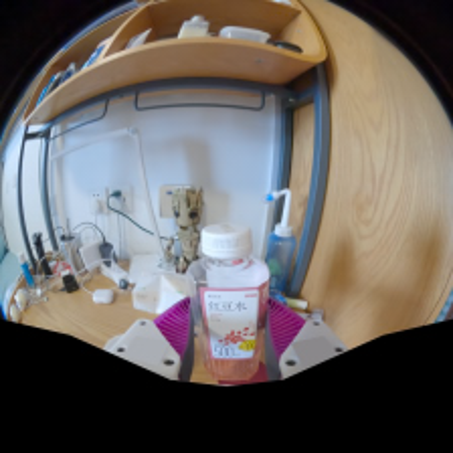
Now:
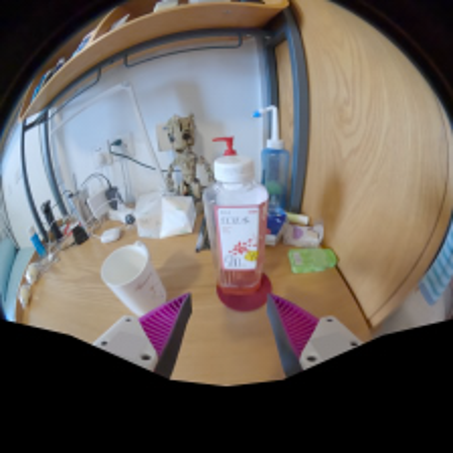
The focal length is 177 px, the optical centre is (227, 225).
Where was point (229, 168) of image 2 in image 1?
moved
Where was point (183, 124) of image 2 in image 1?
[190, 200]
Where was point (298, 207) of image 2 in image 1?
[298, 291]
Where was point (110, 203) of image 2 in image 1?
[104, 261]
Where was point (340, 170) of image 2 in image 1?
[348, 269]
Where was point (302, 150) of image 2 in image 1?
[310, 240]
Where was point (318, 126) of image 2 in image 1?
[332, 217]
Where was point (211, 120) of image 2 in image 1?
[217, 189]
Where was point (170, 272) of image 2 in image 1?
hidden
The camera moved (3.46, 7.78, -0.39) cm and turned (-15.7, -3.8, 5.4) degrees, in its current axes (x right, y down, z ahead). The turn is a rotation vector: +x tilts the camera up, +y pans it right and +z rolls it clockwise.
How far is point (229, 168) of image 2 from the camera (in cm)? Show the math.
In image 1: it moved, so can't triangulate
Estimated depth: about 14.7 cm
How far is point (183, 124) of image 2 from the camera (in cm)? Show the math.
In image 1: (190, 200)
Lens distortion: too large to triangulate
Estimated depth: about 31.5 cm
